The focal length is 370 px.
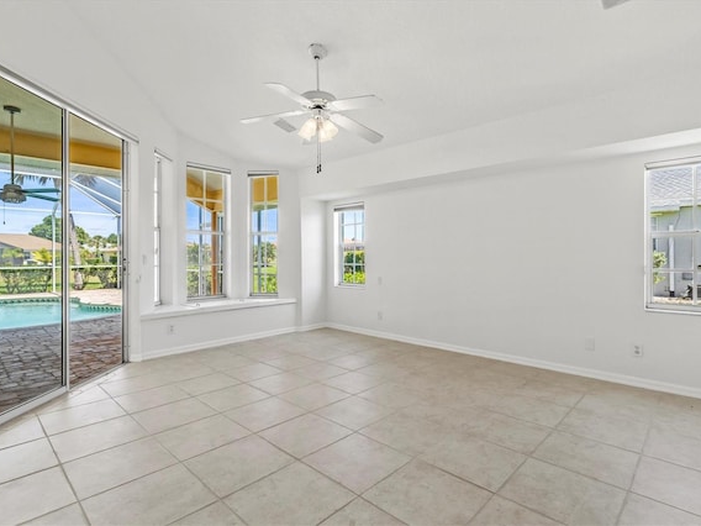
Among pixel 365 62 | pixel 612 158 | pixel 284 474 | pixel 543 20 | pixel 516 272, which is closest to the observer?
pixel 284 474

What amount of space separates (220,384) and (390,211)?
347cm

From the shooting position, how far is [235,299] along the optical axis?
6095 mm

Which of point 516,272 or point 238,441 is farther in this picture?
point 516,272

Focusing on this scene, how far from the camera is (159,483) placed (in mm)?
2081

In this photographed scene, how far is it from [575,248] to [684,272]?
0.95 metres

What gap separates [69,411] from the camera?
3.06 metres

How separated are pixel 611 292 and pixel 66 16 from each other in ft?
18.4

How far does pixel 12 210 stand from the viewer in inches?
122

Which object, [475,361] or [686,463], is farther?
[475,361]

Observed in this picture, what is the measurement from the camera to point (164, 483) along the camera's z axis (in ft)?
6.83

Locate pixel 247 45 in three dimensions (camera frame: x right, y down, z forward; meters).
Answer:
(-0.83, -1.75, 3.02)

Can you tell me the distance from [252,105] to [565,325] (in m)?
4.23

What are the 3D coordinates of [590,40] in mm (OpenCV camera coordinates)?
(1764, -1634, 2705)

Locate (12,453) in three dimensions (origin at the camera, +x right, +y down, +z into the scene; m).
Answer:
(-2.12, 1.20, 2.39)

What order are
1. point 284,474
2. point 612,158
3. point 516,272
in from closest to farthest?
point 284,474
point 612,158
point 516,272

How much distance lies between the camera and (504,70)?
3.18 meters

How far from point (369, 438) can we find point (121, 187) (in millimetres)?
3957

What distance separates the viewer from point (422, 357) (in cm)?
476

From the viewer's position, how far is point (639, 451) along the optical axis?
2.41 m

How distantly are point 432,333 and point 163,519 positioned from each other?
13.5 ft

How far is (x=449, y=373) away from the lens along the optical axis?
13.4ft
